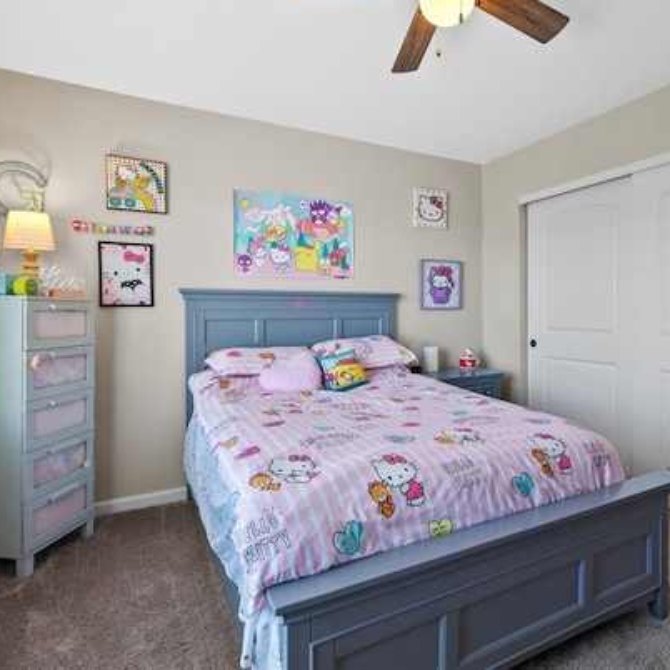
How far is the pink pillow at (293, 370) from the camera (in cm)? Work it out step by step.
Edge pixels: (258, 377), (321, 377)
Real size: about 36.2 cm
Apparent size = 321 - 258 = 63 px
Focal length: about 450 px
Distance from the camera = focal length * real size / apparent size = 450 * 36.2 / 63 = 258.6 cm
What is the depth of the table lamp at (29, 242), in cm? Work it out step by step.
Edge pixels: (28, 210), (28, 275)
Real size: about 32.7 cm
Apparent size = 275 - 210 = 65 px
Distance from the camera = focal length * real size / apparent size = 450 * 32.7 / 65 = 226.4 cm
